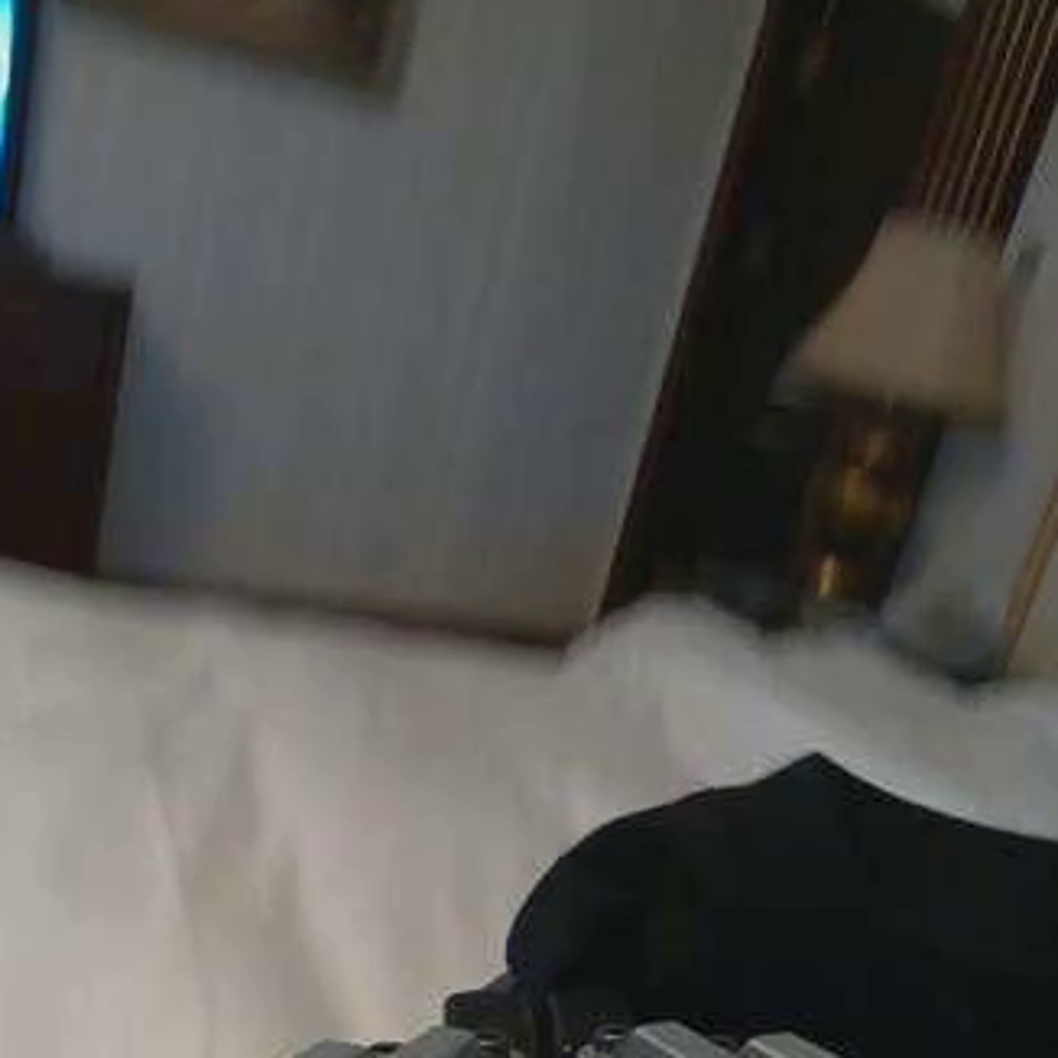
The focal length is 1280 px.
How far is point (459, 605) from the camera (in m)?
3.75
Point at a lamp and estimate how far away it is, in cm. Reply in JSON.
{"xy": [903, 358], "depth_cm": 230.5}
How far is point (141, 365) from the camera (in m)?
3.19
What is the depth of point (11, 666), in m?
1.15
